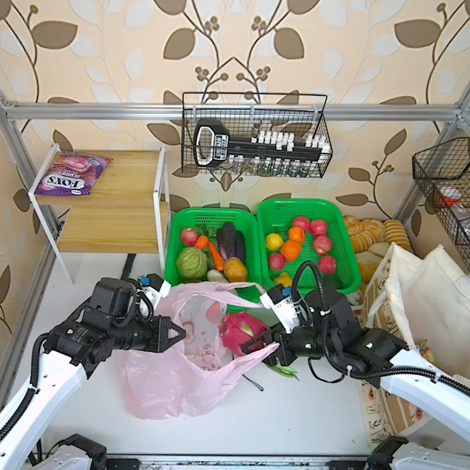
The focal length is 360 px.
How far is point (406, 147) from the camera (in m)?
1.02
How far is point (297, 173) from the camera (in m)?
0.91
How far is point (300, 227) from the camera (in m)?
1.16
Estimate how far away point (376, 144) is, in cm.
102.5
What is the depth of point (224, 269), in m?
1.05
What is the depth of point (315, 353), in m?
0.65
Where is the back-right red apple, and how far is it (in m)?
(318, 228), 1.153 m
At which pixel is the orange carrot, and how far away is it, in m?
(201, 242), 1.139 m
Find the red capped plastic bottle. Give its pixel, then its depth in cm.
(451, 196), 81.7 cm
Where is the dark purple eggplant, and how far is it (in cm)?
(230, 242), 109.5 cm
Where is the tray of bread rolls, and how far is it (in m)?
(370, 239), 1.124 m
